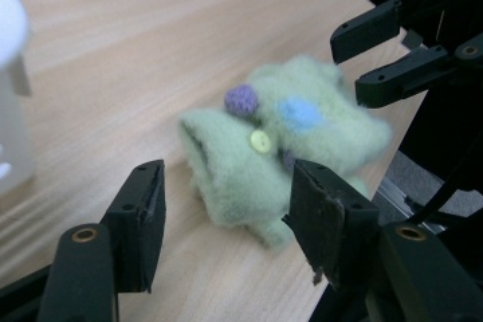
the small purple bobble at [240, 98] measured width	1.5 cm
